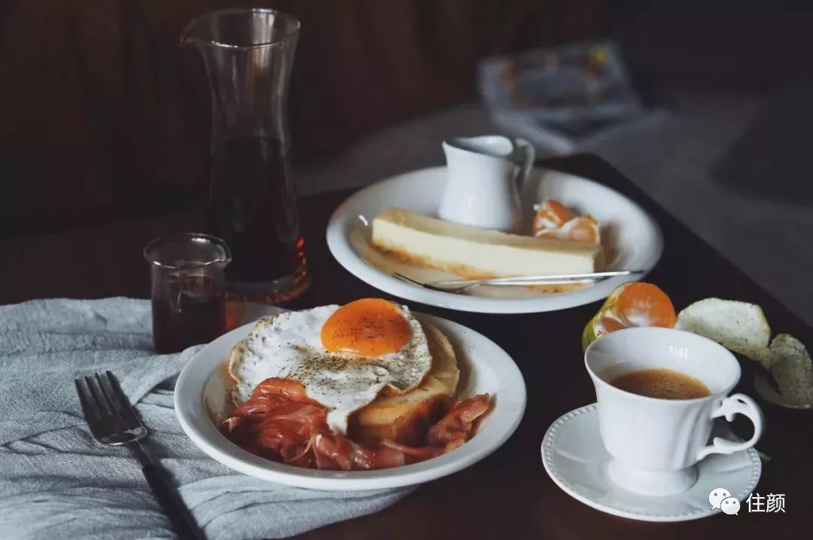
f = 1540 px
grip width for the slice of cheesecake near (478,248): 37 mm.
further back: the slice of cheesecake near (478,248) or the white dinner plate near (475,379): The slice of cheesecake.
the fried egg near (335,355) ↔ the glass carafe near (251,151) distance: 203 mm.
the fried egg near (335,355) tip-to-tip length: 124 mm.
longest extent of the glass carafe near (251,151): 209 mm.
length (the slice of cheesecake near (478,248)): 169 mm.
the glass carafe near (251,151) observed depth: 1093 mm.
